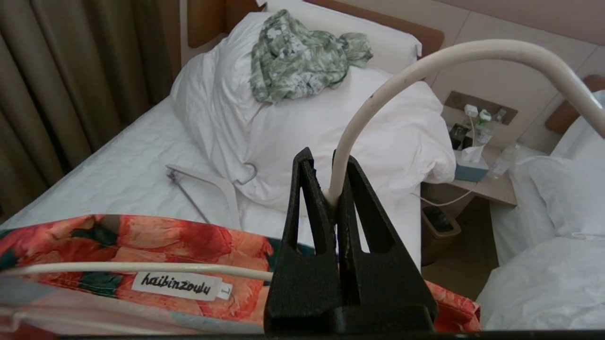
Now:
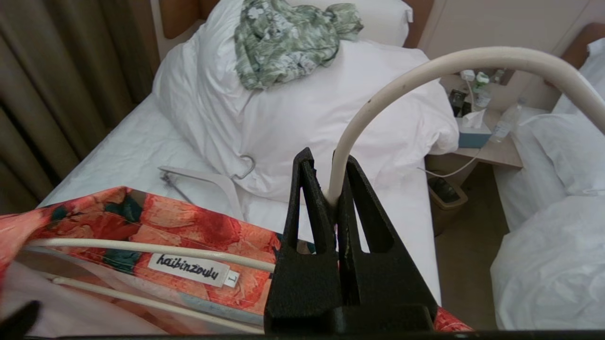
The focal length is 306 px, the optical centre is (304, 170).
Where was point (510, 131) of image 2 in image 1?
[507, 169]
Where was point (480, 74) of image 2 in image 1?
[483, 112]
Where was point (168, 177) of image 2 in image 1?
[174, 175]
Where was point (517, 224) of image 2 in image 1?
[506, 259]
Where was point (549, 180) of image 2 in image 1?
[541, 220]
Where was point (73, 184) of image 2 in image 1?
[85, 171]
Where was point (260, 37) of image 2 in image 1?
[275, 55]
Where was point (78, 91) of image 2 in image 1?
[100, 86]
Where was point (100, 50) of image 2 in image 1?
[126, 51]
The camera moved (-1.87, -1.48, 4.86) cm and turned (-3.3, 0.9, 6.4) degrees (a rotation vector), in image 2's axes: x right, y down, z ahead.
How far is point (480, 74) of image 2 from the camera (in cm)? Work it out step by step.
Match in image 1: (483, 112)
Lens distortion: small
With the camera's turn undone = (483, 112) rotated by (3.3, -0.9, -6.4) degrees = (471, 75)
Disparity in x = 471 - 480 = -9 px, too small to triangulate
Depth ≈ 150.2 cm
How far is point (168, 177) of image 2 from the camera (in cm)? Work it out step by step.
Match in image 1: (174, 175)
Lens distortion: small
With the camera's turn undone = (174, 175) rotated by (3.3, -0.9, -6.4) degrees = (169, 172)
Disparity in y = 172 - 177 = -5 px, too small to triangulate
Depth ≈ 99.7 cm
